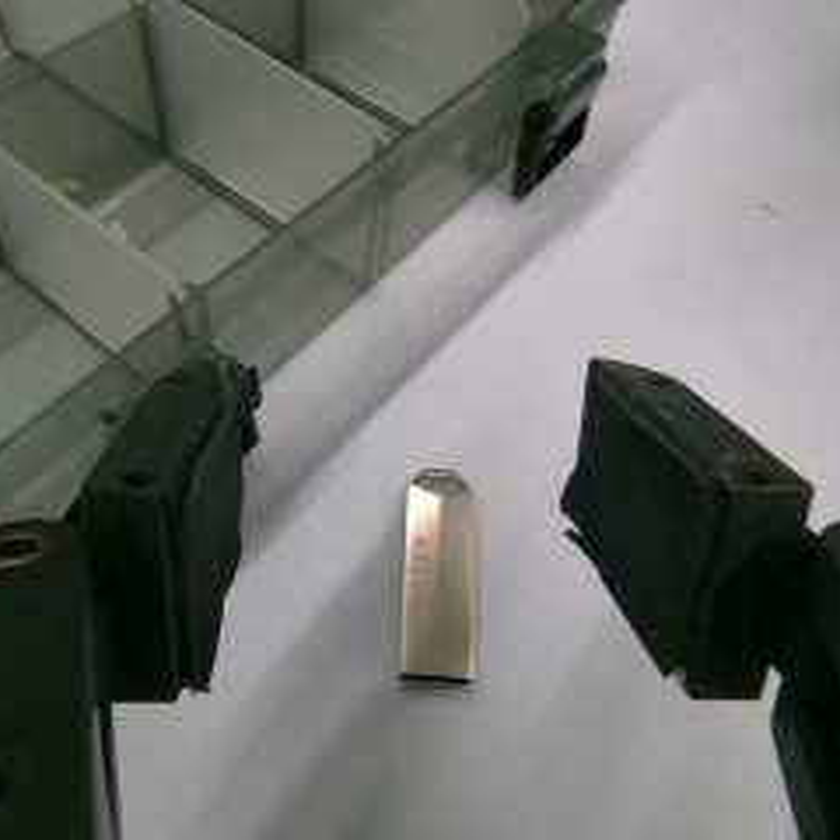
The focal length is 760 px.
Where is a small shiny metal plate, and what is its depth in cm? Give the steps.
Location: (439, 575)
Opposite edges: (437, 470), (437, 677)
Span in pixels = 677 − 470 = 207 px
Actual span ≈ 3.7 cm
Distance from the camera = focal length × actual span / span in pixels = 760 × 3.7 / 207 = 13.6 cm
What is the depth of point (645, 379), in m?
0.094
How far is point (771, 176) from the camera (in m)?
0.199
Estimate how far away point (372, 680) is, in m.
0.127
